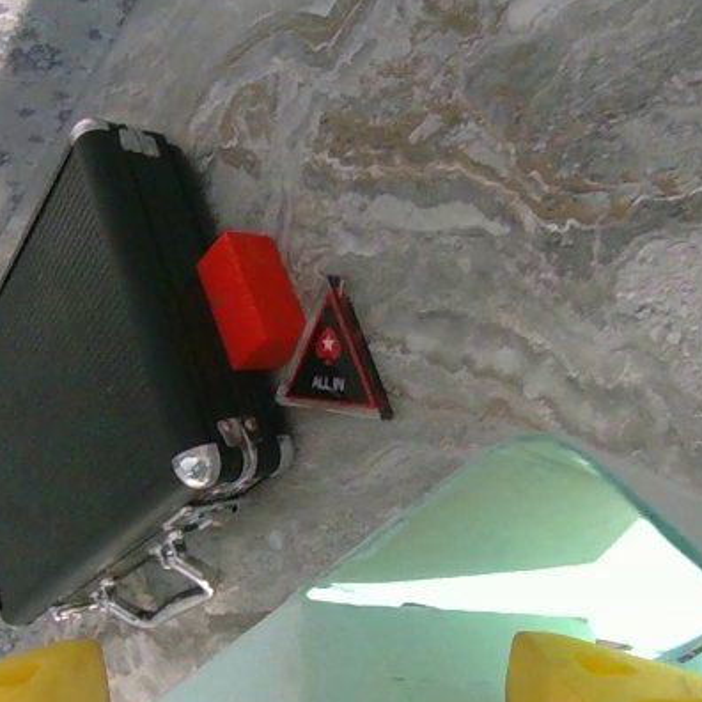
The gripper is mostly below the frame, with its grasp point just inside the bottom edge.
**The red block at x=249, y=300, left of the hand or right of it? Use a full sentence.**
Relative to the gripper, the red block at x=249, y=300 is on the left.

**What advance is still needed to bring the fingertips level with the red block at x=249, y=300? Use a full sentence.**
The remaining forward travel before the fingers are even with the red block at x=249, y=300 is 23.9 centimetres.

